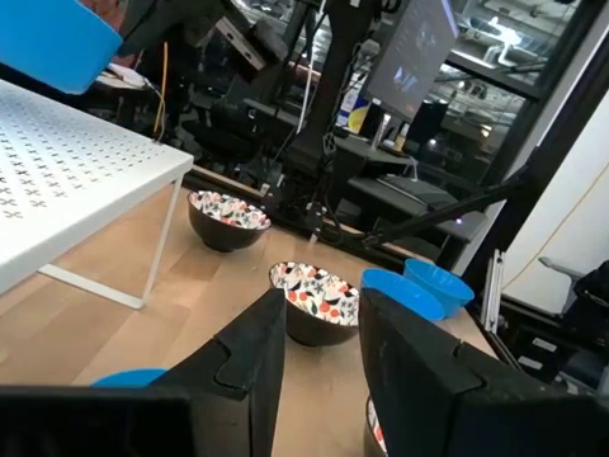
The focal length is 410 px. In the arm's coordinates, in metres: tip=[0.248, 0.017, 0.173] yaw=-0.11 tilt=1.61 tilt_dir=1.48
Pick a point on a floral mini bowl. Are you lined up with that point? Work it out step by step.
Floral mini bowl: pixel (320, 296)
Going straight down, the gripper lands at: (260, 412)
Offset right in the image: about 0.105 m
Offset up in the image: about 0.352 m
Image right, in the arm's axes = (cos(yaw), sin(yaw)) = (cos(-0.11), sin(-0.11)) = (0.994, -0.110)
Image up, in the arm's axes = (-sin(yaw), cos(yaw)) = (0.110, 0.994)
Move = offset right * image right + offset up * image up = 0.105 * (0.994, -0.110) + 0.352 * (0.110, 0.994) = (0.143, 0.338) m
Target = tip + move = (0.248, 0.017) + (0.143, 0.338) = (0.391, 0.355) m
Length of the move = sqrt(0.143^2 + 0.338^2) = 0.367 m
Lined up (within 0.02 m)? 0.367 >= 0.02, so no
